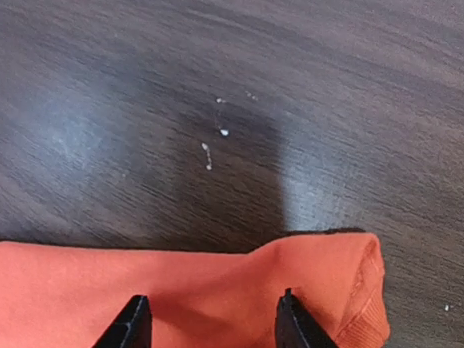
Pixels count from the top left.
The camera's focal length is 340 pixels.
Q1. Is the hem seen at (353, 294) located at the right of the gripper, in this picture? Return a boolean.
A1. True

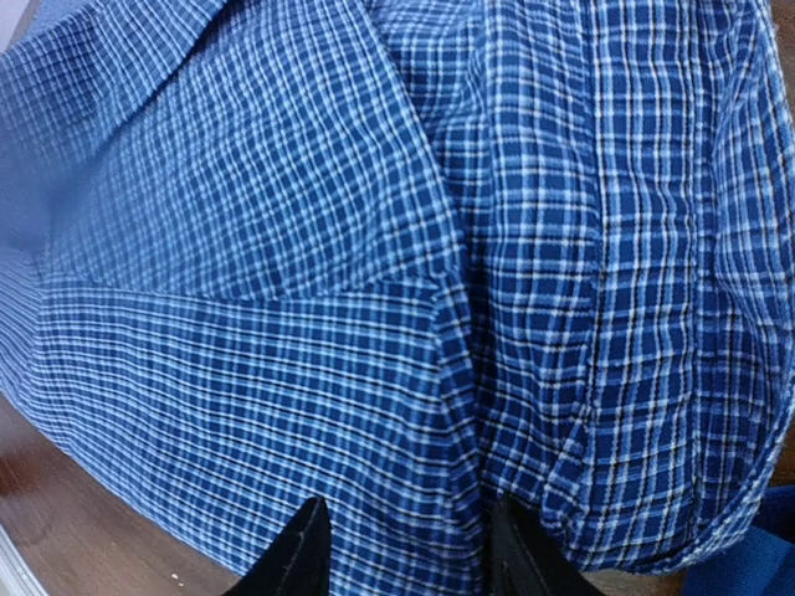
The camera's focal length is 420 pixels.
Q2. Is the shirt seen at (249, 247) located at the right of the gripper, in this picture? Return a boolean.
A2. False

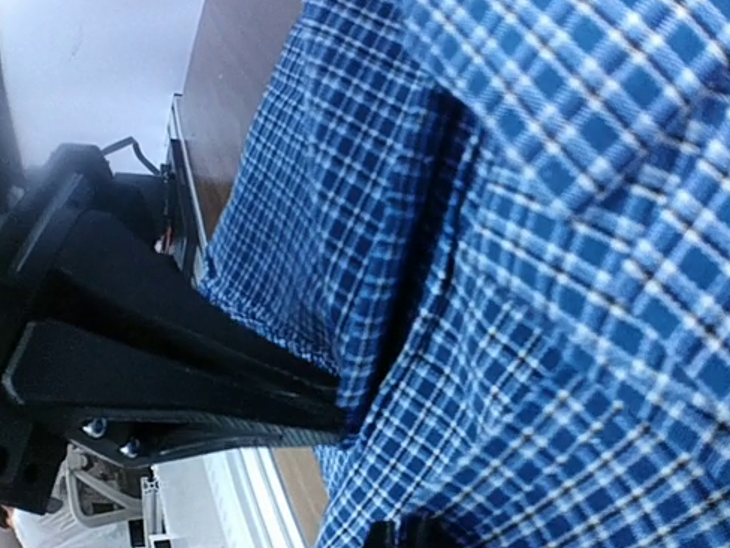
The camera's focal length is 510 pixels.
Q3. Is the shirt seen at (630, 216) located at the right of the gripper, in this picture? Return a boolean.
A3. True

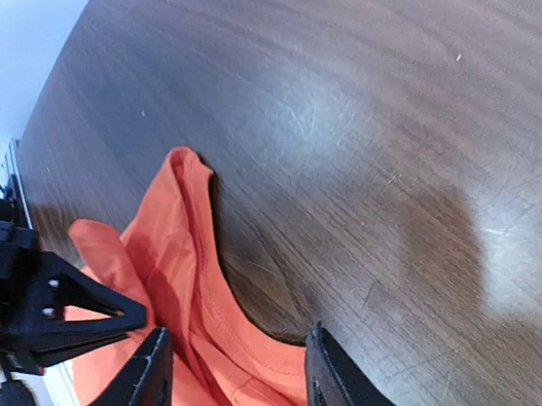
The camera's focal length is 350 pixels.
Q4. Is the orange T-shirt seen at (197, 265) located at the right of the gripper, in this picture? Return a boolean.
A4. False

